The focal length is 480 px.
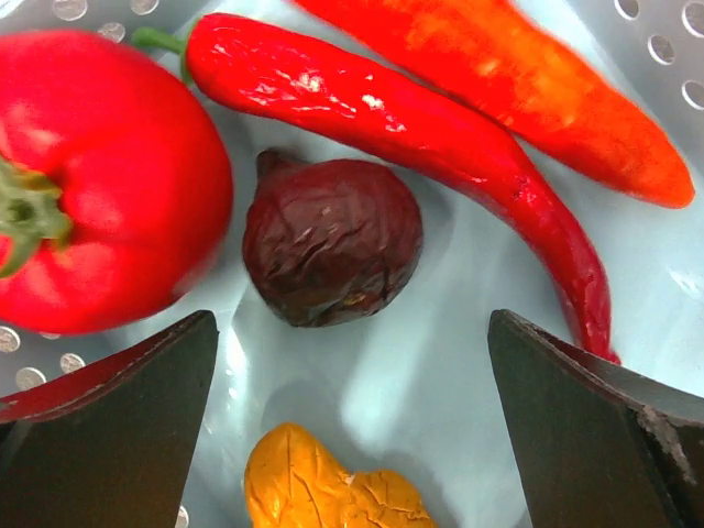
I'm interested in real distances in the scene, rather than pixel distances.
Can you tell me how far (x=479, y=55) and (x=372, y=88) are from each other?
0.096 ft

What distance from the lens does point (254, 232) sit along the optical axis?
12.3cm

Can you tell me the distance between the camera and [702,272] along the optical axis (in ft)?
0.464

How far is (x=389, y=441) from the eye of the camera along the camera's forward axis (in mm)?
159

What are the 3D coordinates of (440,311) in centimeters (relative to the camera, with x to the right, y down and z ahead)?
(2.9, 1.6, 15.4)

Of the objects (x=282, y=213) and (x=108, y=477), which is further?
(x=282, y=213)

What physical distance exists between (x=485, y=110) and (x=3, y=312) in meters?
0.134

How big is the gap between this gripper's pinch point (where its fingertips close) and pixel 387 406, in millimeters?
34

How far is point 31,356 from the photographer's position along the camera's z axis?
0.143m

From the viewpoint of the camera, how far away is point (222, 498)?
0.568 feet

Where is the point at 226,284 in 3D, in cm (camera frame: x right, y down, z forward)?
(-4.4, 0.7, 16.5)

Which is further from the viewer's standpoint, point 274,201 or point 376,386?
point 376,386

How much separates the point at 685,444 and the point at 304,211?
0.089m

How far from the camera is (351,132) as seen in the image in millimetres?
129

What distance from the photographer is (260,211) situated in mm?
124

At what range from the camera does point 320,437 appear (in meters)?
0.163

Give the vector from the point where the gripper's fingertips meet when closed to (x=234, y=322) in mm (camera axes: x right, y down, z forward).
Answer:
(-41, 3, 16)

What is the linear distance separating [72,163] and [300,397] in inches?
3.95

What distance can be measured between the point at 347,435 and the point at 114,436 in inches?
3.53

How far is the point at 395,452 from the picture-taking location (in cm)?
15.9

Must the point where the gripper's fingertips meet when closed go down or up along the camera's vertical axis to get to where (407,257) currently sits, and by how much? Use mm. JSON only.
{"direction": "up", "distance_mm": 19}

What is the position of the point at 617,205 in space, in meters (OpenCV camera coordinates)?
(0.081, -0.018, 0.144)

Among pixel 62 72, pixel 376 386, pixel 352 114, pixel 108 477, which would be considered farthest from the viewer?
pixel 376 386

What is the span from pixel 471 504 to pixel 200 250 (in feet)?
0.392

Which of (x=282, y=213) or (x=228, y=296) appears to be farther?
(x=228, y=296)

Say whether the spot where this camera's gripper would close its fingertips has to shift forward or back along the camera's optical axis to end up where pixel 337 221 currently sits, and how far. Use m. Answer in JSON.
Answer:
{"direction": "back", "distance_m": 0.030}

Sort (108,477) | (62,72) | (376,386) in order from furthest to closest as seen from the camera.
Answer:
(376,386) → (62,72) → (108,477)
